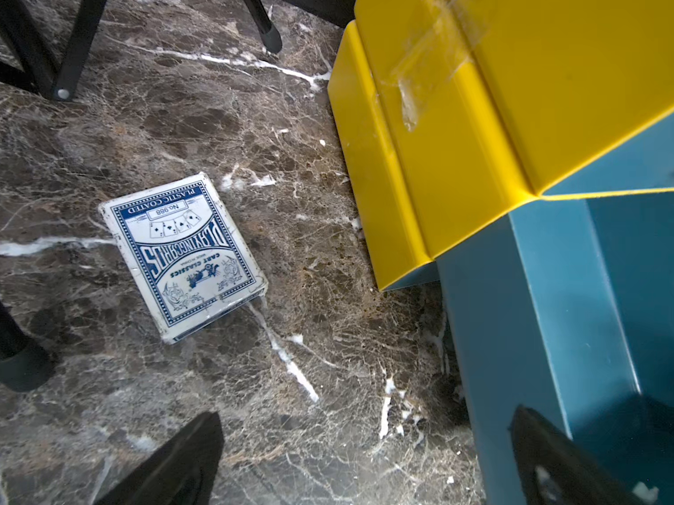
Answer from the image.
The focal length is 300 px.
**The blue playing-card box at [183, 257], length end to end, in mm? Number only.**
92

